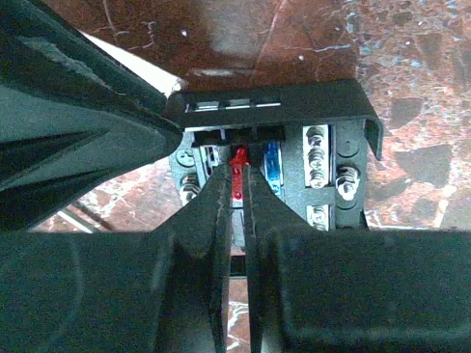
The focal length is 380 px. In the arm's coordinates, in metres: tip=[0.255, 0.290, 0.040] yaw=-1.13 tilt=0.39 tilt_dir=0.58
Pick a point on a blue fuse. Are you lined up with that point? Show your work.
Blue fuse: pixel (272, 152)
Where the gripper would land: (233, 132)
Error right in the image ≈ 0.017 m
Error up in the image ≈ 0.005 m (measured parallel to the ground, though from here the point appears below the landing spot)
Image right, in the arm's axes = (cos(yaw), sin(yaw)) = (cos(-1.13), sin(-1.13)) = (0.427, -0.904)
Image up, in the arm's axes = (-sin(yaw), cos(yaw)) = (0.904, 0.427)
Move = error right × image right + error up × image up = 0.017 × (0.427, -0.904) + 0.005 × (0.904, 0.427) = (0.012, -0.013) m
Target = tip + move = (0.255, 0.290) + (0.012, -0.013) = (0.267, 0.277) m
Length of the move = √(0.012² + (-0.013)²) = 0.018 m
Lined up (within 0.02 m)? 0.018 < 0.02, so yes
